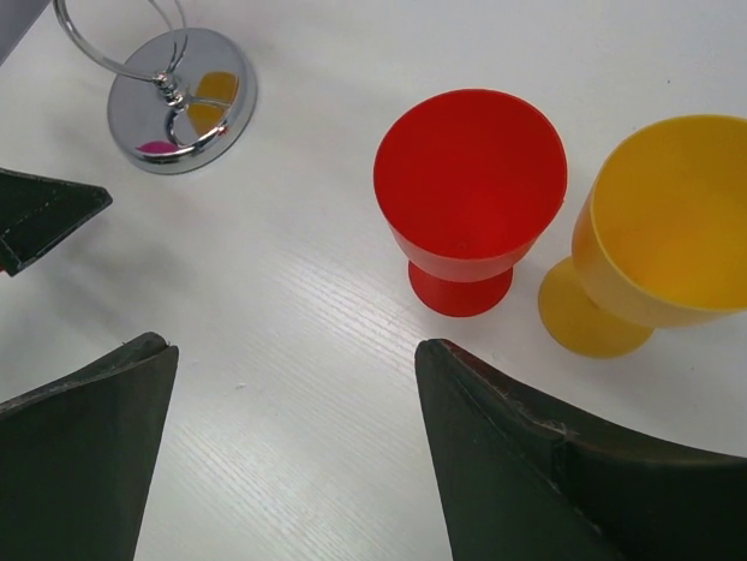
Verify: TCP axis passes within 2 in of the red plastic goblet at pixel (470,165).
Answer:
No
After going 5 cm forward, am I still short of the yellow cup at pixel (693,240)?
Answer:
Yes
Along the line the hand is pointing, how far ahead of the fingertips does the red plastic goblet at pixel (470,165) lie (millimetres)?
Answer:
Estimated 132 mm.
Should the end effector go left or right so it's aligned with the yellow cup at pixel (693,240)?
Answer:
Hmm, right.
